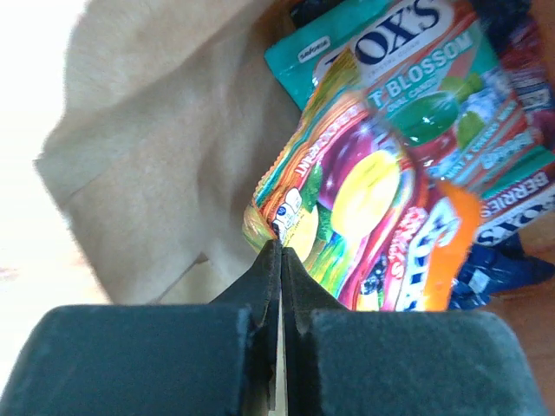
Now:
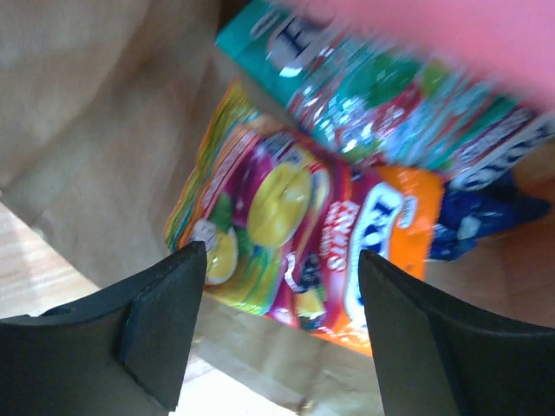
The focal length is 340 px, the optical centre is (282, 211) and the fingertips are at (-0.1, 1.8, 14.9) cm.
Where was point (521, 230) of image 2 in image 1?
[527, 292]
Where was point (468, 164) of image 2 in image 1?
[486, 218]
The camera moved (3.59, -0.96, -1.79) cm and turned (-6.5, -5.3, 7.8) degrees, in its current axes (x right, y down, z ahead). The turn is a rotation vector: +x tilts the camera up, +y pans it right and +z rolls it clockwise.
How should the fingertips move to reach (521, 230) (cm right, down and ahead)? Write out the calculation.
Same point in image 1: (527, 292)
Lens distortion: small
Corrected for the turn = (527, 292) rotated by (6.5, 5.3, -7.8) degrees = (581, 219)
Shift in x = 581 - 521 = 60 px
Pixels from centre = 581 - 282 = 299 px
Depth = (focal length * move right - pixels from centre * move ahead) / shift = (340 * 3.59 - 299 * (-1.79)) / 60 = (1220.6 - (-535.21)) / 60 = 1755.81 / 60 = 29.3 cm
Right of the camera ~ 20.9 cm
Down from the camera ~ 1.7 cm
From the fingertips = (right, down, depth) - fingertips = (20.9, 1.7, 29.3) - (-0.1, 1.8, 14.9) = (21.0, -0.1, 14.4) cm
Between the fingers? no
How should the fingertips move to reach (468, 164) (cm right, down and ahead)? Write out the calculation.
Same point in image 1: (486, 218)
Lens distortion: small
Corrected for the turn = (486, 218) rotated by (6.5, 5.3, -7.8) degrees = (530, 147)
Shift in x = 530 - 468 = 62 px
Pixels from centre = 530 - 282 = 248 px
Depth = (focal length * move right - pixels from centre * move ahead) / shift = (340 * 3.59 - 248 * (-1.79)) / 62 = (1220.6 - (-443.92)) / 62 = 1664.52 / 62 = 26.8 cm
Right of the camera = (x - centre x) * depth / focal length = (468 - 282) * 26.8 / 340 = 14.7 cm
Down from the camera = (y - centre y) * depth / focal length = (164 - 211) * 26.8 / 340 = -3.7 cm
From the fingertips = (right, down, depth) - fingertips = (14.7, -3.7, 26.8) - (-0.1, 1.8, 14.9) = (14.8, -5.5, 11.9) cm
Between the fingers? no
